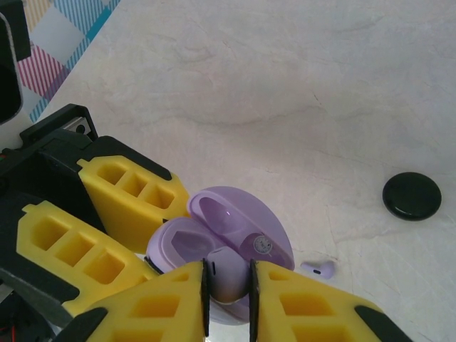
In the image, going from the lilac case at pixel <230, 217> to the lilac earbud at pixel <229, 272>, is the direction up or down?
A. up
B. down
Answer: B
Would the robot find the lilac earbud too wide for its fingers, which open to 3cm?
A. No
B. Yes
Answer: A
